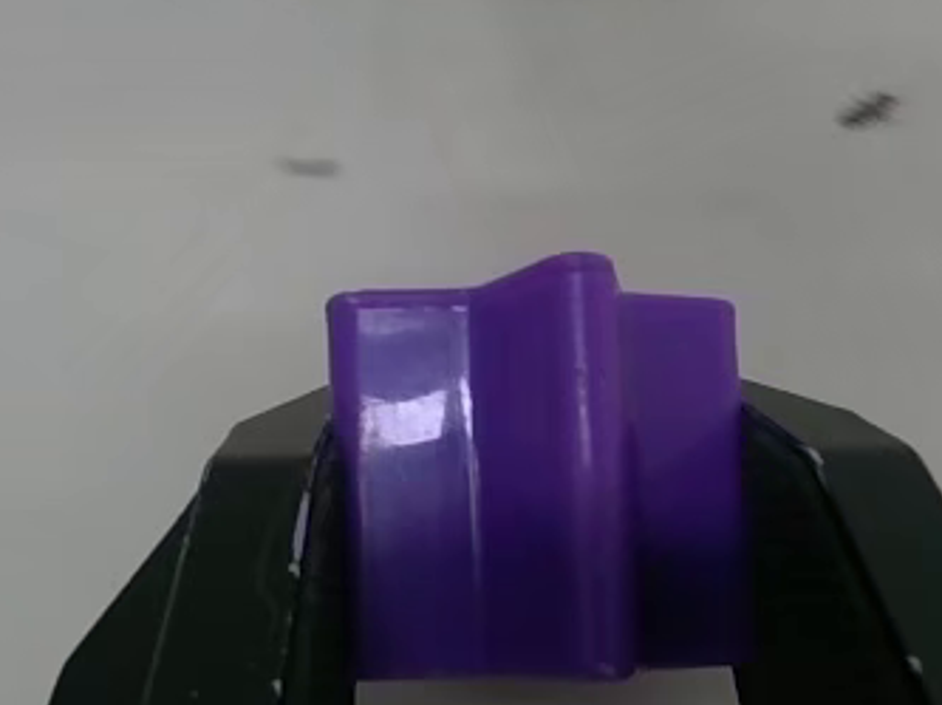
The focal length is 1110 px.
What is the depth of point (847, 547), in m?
0.07
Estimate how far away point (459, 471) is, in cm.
8.2
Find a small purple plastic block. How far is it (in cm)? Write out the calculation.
Position in the image: (541, 417)
Opposite edges: (526, 268), (557, 674)
Apparent size = √((557 − 526)² + (674 − 268)²) = 407 px
Real size ≈ 2.8 cm
Depth = focal length × real size ÷ apparent size = 1110 × 2.8 ÷ 407 = 7.6 cm
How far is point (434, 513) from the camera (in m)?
0.08
